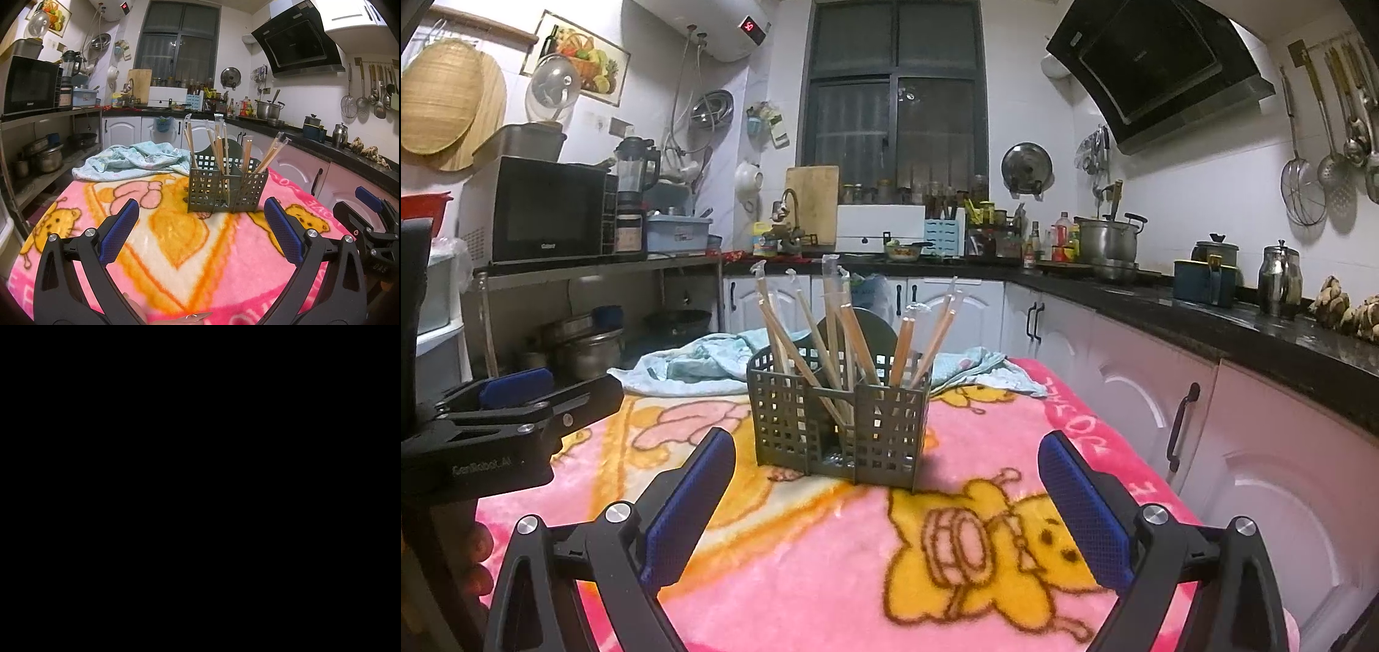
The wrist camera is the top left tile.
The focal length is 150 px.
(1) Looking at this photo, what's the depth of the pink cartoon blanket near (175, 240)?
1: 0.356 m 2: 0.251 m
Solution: 2
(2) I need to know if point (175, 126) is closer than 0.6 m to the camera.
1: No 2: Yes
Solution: 1
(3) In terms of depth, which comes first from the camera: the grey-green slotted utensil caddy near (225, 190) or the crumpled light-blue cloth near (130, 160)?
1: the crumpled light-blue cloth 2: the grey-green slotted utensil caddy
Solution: 2
